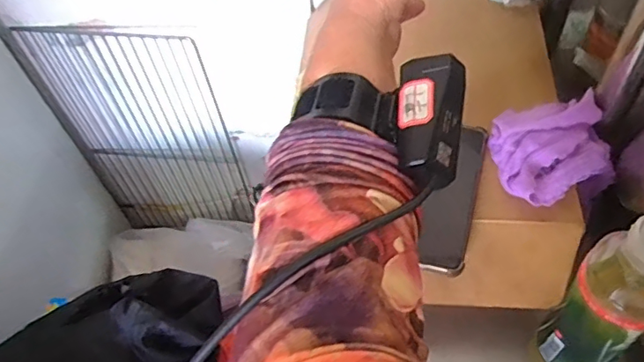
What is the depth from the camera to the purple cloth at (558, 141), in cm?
51.6
